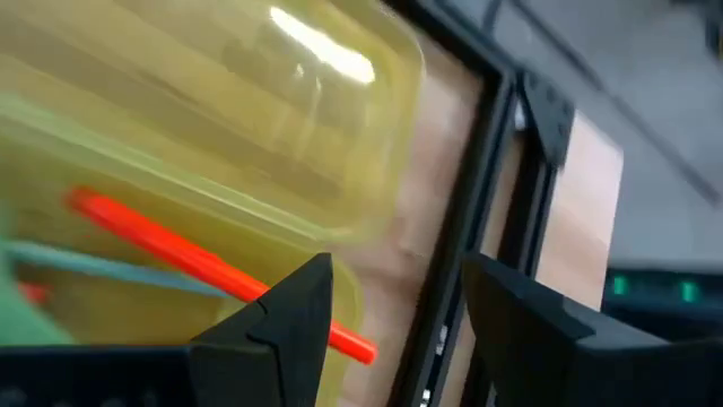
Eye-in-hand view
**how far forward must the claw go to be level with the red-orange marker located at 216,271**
4.2 cm.

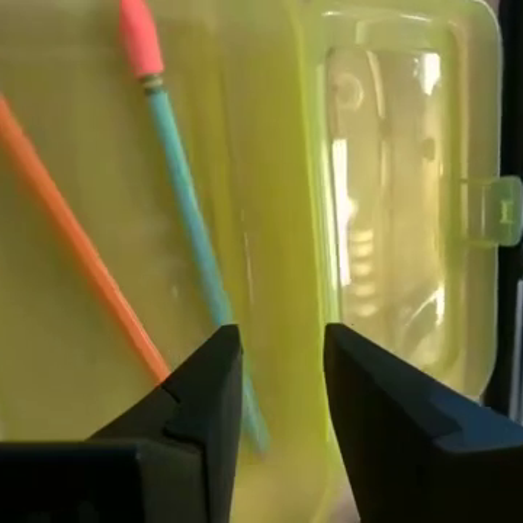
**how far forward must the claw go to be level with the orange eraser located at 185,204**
8.2 cm.

